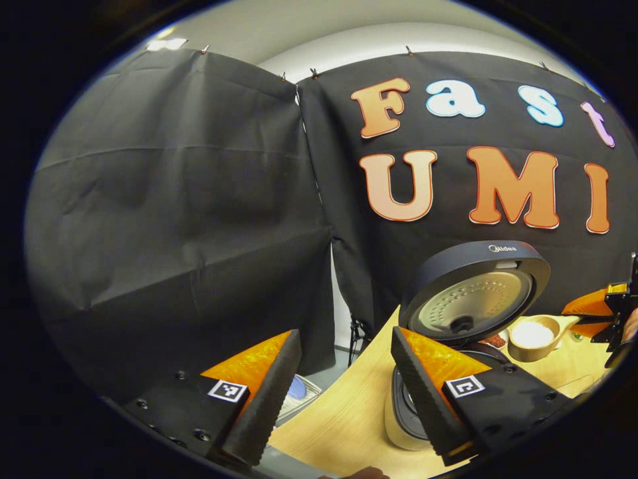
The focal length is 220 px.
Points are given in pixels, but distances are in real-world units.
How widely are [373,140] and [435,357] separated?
96.1cm

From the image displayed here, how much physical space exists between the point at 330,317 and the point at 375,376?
0.751 m

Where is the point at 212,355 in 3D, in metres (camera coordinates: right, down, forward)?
(-0.352, 0.416, 0.525)

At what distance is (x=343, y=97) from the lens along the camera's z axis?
0.870 meters

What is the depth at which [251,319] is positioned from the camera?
2.208ft

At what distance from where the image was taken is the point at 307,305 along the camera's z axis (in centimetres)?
97.2

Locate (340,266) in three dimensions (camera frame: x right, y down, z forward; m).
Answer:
(0.114, 0.163, 1.119)

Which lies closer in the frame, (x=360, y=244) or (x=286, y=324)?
(x=286, y=324)

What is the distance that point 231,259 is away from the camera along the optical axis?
609mm

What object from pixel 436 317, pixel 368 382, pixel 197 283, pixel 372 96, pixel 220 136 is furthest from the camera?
pixel 372 96

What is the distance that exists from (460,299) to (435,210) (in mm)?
588

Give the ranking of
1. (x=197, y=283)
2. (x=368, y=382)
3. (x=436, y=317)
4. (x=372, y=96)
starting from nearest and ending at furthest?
(x=436, y=317), (x=368, y=382), (x=197, y=283), (x=372, y=96)

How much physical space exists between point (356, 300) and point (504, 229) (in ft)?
2.839

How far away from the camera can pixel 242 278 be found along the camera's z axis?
0.639 metres

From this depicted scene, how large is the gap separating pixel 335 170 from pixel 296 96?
0.615m

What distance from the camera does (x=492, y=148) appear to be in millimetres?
511

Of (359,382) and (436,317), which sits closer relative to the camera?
(436,317)

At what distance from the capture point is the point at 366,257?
3.460 ft

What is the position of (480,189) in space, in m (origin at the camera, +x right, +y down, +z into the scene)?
(0.576, -0.210, 0.582)

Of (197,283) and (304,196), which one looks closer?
(197,283)

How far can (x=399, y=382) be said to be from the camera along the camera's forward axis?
25.8 centimetres

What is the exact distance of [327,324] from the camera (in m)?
1.144

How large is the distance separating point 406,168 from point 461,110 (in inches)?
15.57
